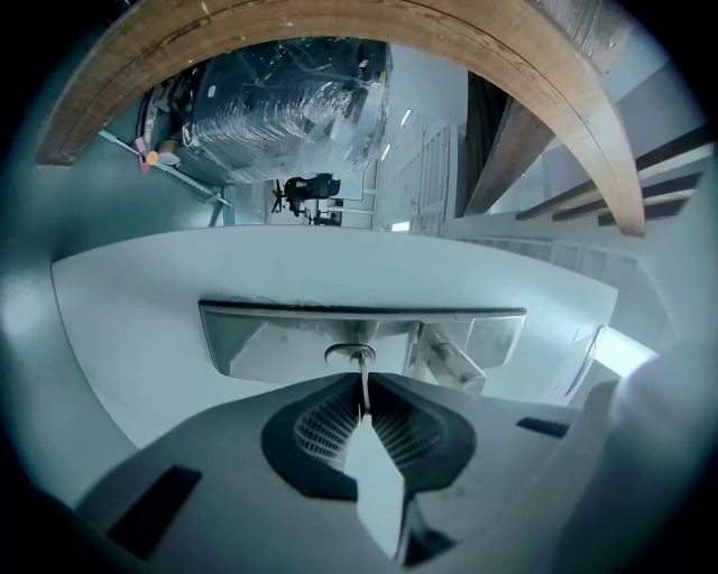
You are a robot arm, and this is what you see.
What is the depth value of the key at <366, 391>? Depth: 95 millimetres.
does the handle at <456, 362> sit further than 200 millimetres away from the lens
(Y/N) N
When you look at this photo, can you tell me which of the two, the point at <416, 219> or the round keyhole at <350, 354>, is positioned farther away from the camera that took it? The point at <416, 219> is the farther one.
Find the depth of the point at <351, 329>. 112 millimetres, roughly.
What's the z-distance of the point at <507, 307> from the camera? Looks like 121 millimetres.
From where this photo was taken, how far away is the point at <458, 326>? It's about 121 millimetres away.
Looking at this photo, what's the depth of the point at <214, 388>? Approximately 118 millimetres.
Estimate the camera's range to the point at <457, 362>. That's 116 millimetres.
